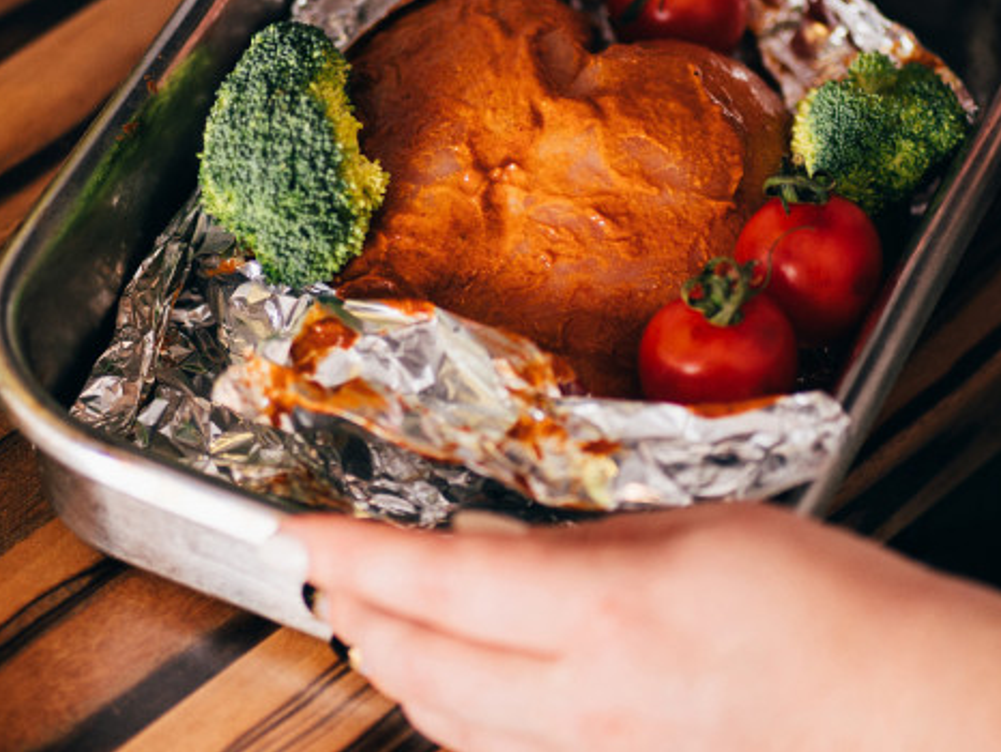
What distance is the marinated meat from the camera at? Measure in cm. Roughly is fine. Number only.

58

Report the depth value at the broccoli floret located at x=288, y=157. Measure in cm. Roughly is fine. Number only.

55

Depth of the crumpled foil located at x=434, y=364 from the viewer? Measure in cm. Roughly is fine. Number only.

54

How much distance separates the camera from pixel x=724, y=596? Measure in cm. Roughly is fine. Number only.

44

